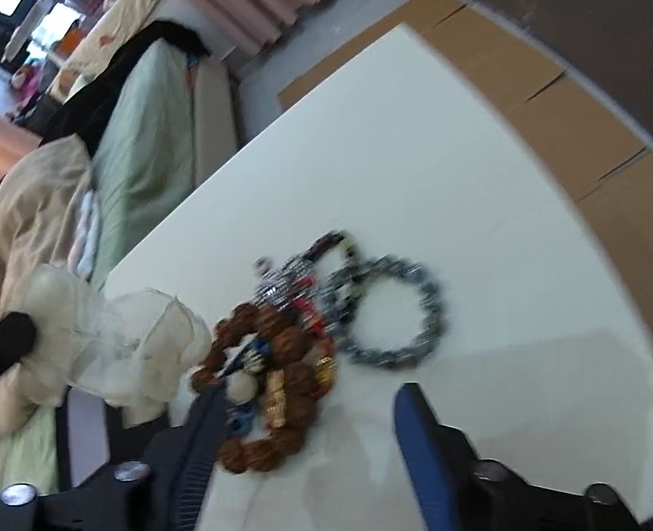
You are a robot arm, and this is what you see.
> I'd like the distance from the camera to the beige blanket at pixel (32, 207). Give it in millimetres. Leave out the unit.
630
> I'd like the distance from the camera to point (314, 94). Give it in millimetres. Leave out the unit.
334
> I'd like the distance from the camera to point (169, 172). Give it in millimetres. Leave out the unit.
754
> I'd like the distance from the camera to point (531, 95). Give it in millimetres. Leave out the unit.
715
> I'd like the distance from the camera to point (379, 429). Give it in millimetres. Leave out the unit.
179
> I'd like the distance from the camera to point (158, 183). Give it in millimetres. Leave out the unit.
704
